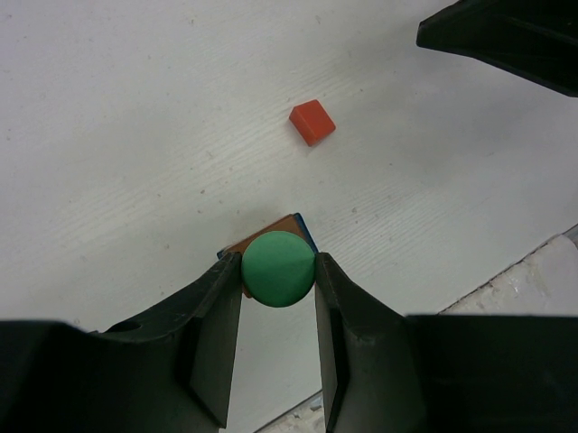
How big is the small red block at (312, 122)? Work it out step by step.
Actual size: about 3.0 cm
Edge pixels: (300, 105), (323, 137)
Size in the image = sqrt((323 - 300)^2 + (137 - 105)^2) = 39 px
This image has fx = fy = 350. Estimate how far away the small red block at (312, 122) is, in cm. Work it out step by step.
Depth = focal length * actual size / size in the image = 350 * 3.0 / 39 = 26.9 cm
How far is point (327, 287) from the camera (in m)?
0.104
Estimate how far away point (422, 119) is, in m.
0.300
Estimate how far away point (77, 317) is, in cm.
25.7
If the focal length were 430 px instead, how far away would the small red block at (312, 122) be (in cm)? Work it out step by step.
Depth = focal length * actual size / size in the image = 430 * 3.0 / 39 = 33.1 cm
